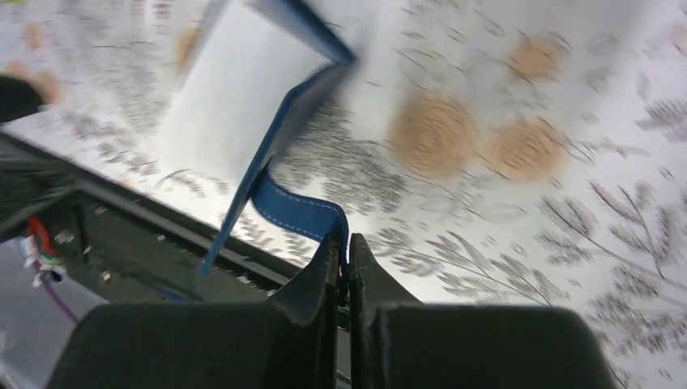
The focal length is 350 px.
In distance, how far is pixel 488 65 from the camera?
15.0cm

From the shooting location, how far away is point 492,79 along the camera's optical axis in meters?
0.151

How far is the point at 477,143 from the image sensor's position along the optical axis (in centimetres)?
16.2

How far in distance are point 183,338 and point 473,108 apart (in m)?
0.155

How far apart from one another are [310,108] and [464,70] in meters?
0.082

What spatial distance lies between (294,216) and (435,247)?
0.083m

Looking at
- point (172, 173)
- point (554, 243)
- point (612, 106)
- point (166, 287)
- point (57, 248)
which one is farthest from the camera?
point (57, 248)

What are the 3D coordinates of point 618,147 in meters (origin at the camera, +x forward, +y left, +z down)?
(0.140, -0.110, -0.021)

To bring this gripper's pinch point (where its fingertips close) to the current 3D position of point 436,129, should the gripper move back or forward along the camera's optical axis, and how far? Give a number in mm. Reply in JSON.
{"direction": "forward", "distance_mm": 19}

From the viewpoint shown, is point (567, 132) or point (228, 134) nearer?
point (567, 132)

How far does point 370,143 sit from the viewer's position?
0.185 meters

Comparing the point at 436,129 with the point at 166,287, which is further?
the point at 166,287

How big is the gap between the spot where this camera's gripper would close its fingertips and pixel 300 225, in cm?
2.0

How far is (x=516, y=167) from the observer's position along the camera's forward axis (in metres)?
0.159

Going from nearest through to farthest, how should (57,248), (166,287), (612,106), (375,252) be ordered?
(612,106)
(375,252)
(166,287)
(57,248)

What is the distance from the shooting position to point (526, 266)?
173 millimetres

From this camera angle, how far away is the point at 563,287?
16.9 centimetres

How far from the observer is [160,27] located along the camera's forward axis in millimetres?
217

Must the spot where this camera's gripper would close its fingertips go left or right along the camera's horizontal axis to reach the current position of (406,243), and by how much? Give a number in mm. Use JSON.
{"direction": "right", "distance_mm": 34}

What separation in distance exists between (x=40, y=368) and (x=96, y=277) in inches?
14.34

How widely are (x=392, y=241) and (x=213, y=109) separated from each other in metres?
0.139

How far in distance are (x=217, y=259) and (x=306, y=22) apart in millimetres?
189

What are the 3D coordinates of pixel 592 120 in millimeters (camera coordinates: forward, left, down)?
(141, -100, -32)

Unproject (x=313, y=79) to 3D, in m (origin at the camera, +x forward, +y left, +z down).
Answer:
(0.184, 0.017, -0.062)

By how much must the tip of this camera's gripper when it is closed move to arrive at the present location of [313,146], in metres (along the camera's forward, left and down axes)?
(0.051, 0.018, -0.048)

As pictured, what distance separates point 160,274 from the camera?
31.2 cm
